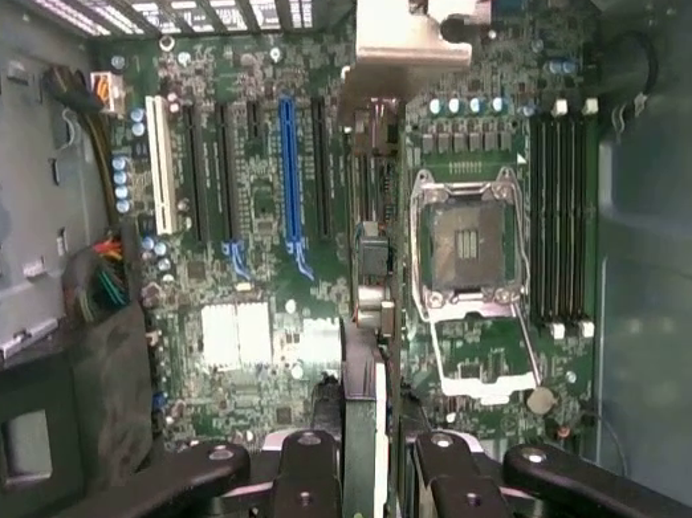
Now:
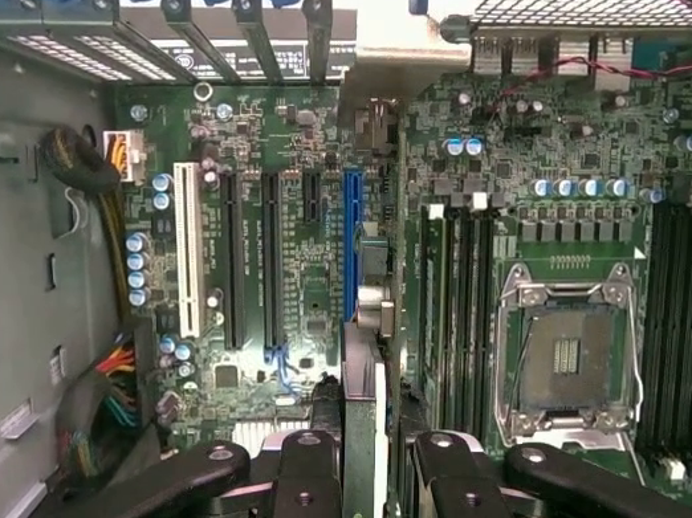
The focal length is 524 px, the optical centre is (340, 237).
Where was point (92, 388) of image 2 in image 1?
[88, 260]
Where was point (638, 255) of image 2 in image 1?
[520, 160]
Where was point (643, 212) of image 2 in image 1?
[522, 125]
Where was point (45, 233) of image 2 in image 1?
[49, 143]
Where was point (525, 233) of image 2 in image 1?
[425, 144]
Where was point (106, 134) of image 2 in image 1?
[93, 75]
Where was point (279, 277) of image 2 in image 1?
[233, 187]
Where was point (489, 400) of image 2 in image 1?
[407, 282]
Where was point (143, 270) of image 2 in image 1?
[127, 185]
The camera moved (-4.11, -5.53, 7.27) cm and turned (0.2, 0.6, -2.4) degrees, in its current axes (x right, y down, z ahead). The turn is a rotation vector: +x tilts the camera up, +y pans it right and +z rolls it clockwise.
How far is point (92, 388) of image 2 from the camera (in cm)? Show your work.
In image 1: (88, 260)
Lens distortion: small
Corrected for the turn = (88, 260) rotated by (-0.2, -0.6, 2.4) degrees = (80, 251)
Parallax in y = 251 - 388 = -137 px
Pixels from centre = 251 - 237 = 14 px
Depth = (focal length * move down - pixels from centre * move ahead) / parallax = (524 * (-5.53) - 14 * 7.27) / (-137) = (-2897.72 - 101.78) / (-137) = -2999.5 / (-137) = 21.9 cm
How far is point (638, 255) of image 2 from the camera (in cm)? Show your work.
In image 1: (520, 160)
Lens distortion: small
Corrected for the turn = (520, 160) rotated by (-0.2, -0.6, 2.4) degrees = (517, 170)
Parallax in x = 517 - 638 = -121 px
Pixels from centre = 517 - 340 = 177 px
Depth = (focal length * move right - pixels from centre * move ahead) / parallax = (524 * (-4.11) - 177 * 7.27) / (-121) = (-2153.64 - 1286.79) / (-121) = -3440.43 / (-121) = 28.4 cm
